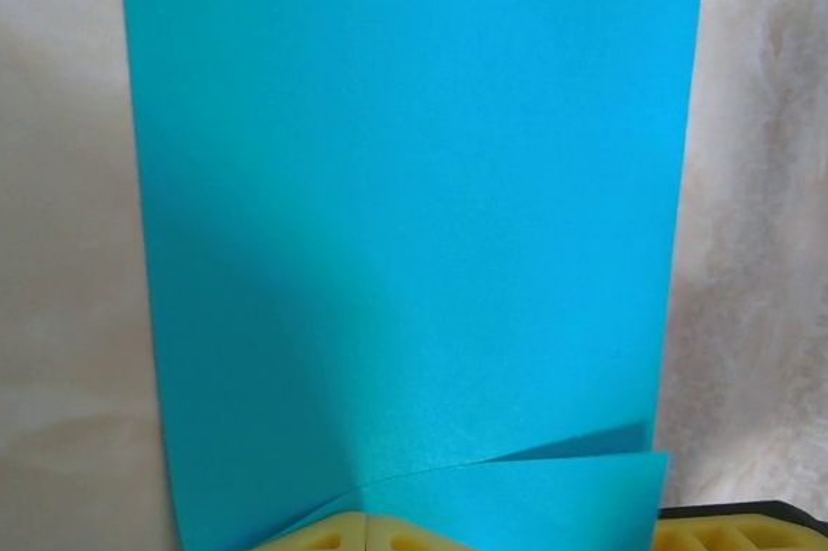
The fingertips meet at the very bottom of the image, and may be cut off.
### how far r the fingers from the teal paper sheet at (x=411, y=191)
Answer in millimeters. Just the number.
57

